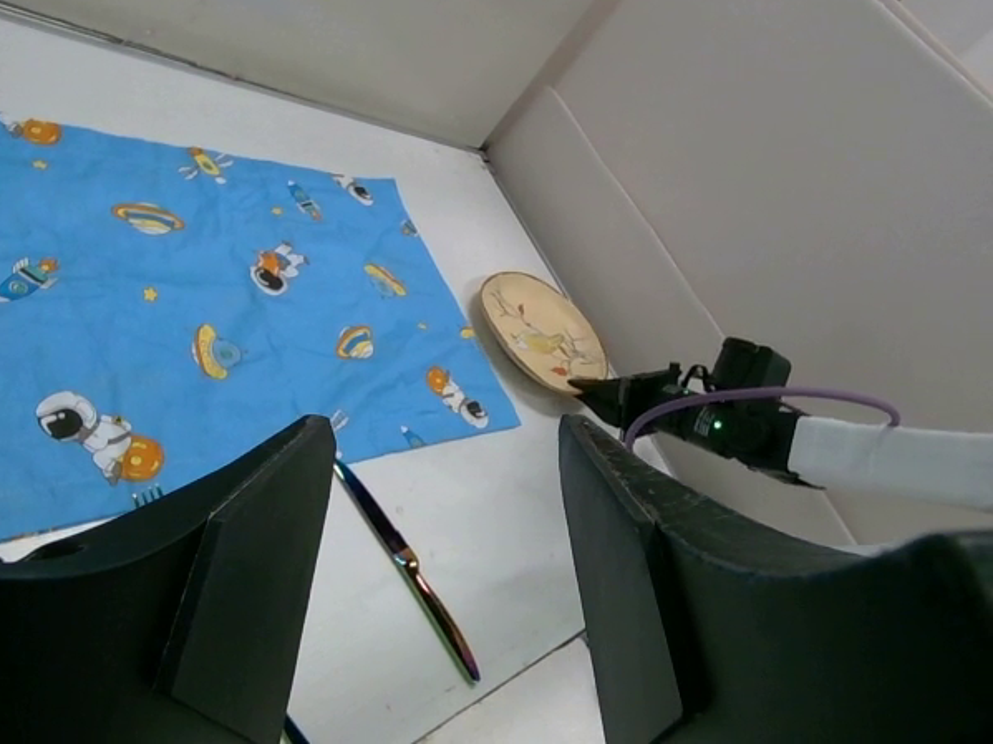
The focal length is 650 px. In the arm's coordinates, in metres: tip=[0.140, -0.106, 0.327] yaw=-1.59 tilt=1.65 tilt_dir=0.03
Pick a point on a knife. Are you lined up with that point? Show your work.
Knife: pixel (398, 549)
Where the gripper would land, going straight down: (87, 738)
Error right in the image ≈ 0.180 m
Error up in the image ≈ 0.163 m
Image right, in the arm's axes = (cos(yaw), sin(yaw)) = (cos(-1.59), sin(-1.59)) = (-0.019, -1.000)
Image up, in the arm's axes = (-sin(yaw), cos(yaw)) = (1.000, -0.019)
Move = error right × image right + error up × image up = 0.180 × (-0.019, -1.000) + 0.163 × (1.000, -0.019) = (0.160, -0.183) m
Target = tip + move = (0.140, -0.106) + (0.160, -0.183) = (0.300, -0.289) m
Length of the move = √(0.160² + (-0.183)²) = 0.243 m
Lined up (within 0.02 m)? 0.243 ≥ 0.02, so no
